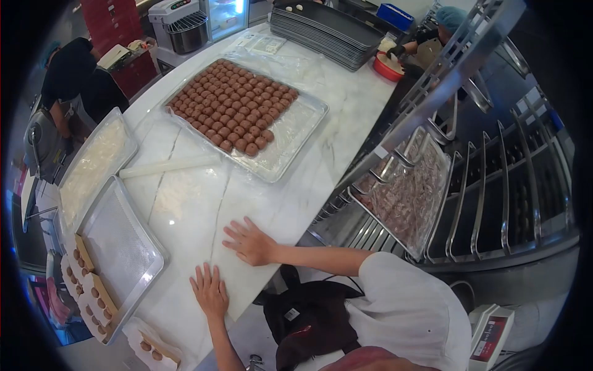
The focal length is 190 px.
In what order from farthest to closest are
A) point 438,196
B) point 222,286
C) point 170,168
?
point 438,196 > point 170,168 > point 222,286

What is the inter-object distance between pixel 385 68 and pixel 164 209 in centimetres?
122.7

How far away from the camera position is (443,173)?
28.52 inches

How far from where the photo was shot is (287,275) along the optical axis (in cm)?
126.7

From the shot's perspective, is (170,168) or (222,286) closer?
(222,286)

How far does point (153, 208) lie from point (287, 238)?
45.5 cm

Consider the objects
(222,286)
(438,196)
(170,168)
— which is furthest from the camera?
(438,196)

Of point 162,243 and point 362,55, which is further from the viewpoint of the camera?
point 362,55

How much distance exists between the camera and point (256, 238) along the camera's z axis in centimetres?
51.1

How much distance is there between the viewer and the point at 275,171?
1.920 ft

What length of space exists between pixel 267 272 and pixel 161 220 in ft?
1.208

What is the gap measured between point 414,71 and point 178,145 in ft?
4.082

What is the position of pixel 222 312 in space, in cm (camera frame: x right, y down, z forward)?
(-20.6, 34.6, 40.9)

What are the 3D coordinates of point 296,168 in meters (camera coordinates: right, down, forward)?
(-0.004, -0.055, 0.609)

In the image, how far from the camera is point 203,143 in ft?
1.823

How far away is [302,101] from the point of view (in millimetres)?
704

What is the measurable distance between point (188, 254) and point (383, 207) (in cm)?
65.0

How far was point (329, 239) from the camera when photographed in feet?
4.533

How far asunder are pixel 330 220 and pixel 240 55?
1304 millimetres

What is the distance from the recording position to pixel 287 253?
48.7 cm

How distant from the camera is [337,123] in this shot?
712mm

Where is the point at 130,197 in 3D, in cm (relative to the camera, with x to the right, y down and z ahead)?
(-58.6, 4.1, 47.4)
